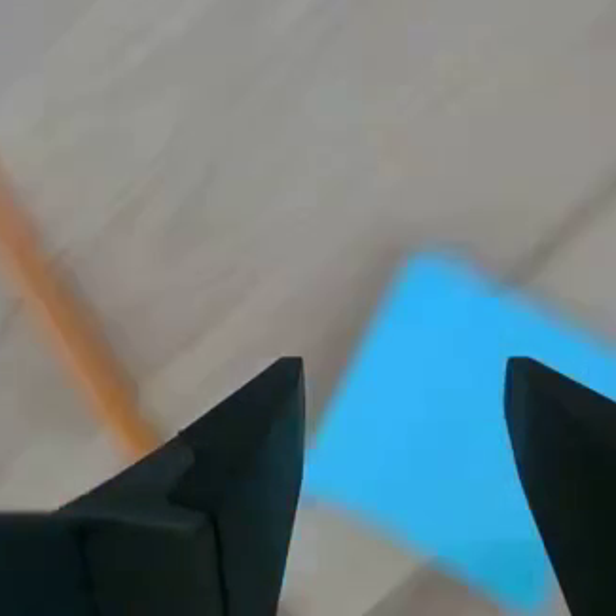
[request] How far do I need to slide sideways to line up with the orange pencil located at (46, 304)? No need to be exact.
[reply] Left: 0.10 meters.
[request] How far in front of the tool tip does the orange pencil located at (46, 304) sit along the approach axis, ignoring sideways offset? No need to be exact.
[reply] 0.07 meters.
